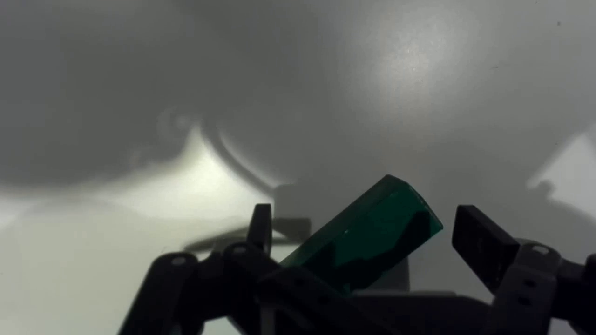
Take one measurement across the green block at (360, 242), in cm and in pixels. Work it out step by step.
Physical size ≈ 4.4 cm
Opposite edges: (338, 214), (385, 272)
Size in pixels = √((385 − 338)² + (272 − 214)²) = 75 px
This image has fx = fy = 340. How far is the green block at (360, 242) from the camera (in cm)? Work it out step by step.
Distance from the camera = focal length × physical size ÷ size in pixels = 340 × 4.4 ÷ 75 = 19.9 cm
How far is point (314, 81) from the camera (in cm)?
21.1
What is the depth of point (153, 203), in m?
0.218
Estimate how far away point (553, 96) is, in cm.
21.5
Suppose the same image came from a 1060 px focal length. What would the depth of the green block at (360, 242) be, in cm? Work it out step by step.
Distance from the camera = focal length × physical size ÷ size in pixels = 1060 × 4.4 ÷ 75 = 62.2 cm
